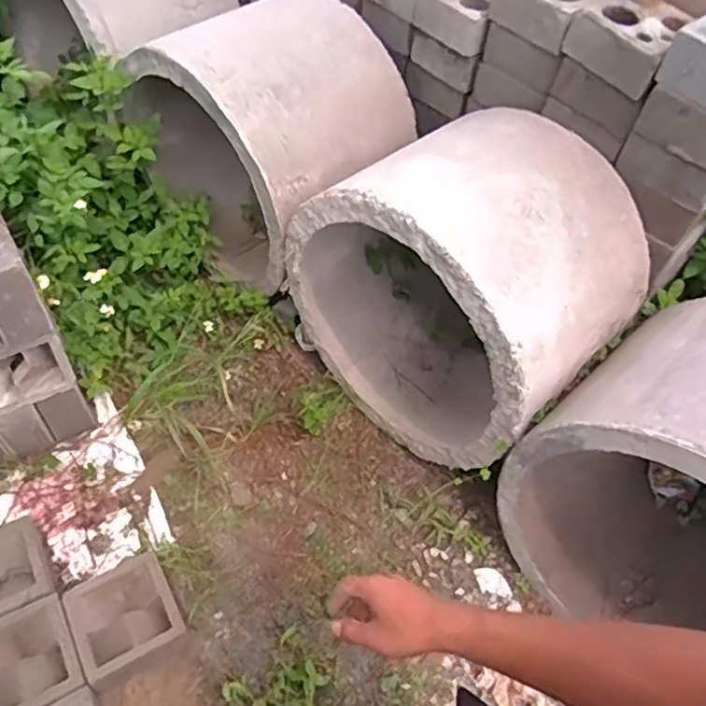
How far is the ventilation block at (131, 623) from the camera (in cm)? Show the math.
Edge pixels: (75, 645), (173, 596)
Actual size ≈ 23.7 cm
Apparent size = √((173 − 75)² + (645 − 596)²) = 110 px
Focal length ≈ 630 px
Depth = focal length × actual size / apparent size = 630 × 23.7 / 110 = 135.7 cm
